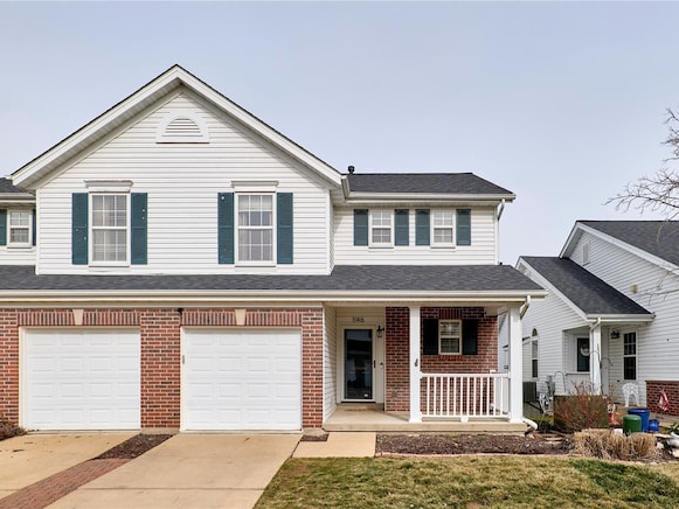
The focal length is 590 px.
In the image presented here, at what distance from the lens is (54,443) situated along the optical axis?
39.1ft

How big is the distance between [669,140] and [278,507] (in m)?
9.50

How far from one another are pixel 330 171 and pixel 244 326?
4.00 m

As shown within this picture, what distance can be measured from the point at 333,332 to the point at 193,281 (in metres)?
3.91

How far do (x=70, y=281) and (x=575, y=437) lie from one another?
10.9 m

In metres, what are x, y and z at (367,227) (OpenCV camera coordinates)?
(0.74, -0.73, 15.63)

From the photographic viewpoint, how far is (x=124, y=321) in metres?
13.0

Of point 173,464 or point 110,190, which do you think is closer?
point 173,464

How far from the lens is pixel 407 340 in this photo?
49.0 ft

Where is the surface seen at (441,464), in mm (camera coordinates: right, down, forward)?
(1606, 3313, 9332)

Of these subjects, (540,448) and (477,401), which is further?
(477,401)

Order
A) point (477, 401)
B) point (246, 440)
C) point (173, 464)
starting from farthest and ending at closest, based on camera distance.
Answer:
point (477, 401)
point (246, 440)
point (173, 464)

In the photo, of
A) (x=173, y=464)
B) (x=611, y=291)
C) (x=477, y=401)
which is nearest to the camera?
(x=173, y=464)

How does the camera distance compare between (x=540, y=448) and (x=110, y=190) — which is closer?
(x=540, y=448)

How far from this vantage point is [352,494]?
7.99 meters

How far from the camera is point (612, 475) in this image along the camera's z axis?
878 cm

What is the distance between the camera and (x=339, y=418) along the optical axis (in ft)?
43.8

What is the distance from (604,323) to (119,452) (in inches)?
557

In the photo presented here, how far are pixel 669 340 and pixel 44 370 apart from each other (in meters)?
16.2

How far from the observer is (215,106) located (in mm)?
13827

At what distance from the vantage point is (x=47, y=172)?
13784 millimetres

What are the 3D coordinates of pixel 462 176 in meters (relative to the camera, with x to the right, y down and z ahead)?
(3.67, -2.32, 17.64)

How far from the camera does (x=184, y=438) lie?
12.2 meters
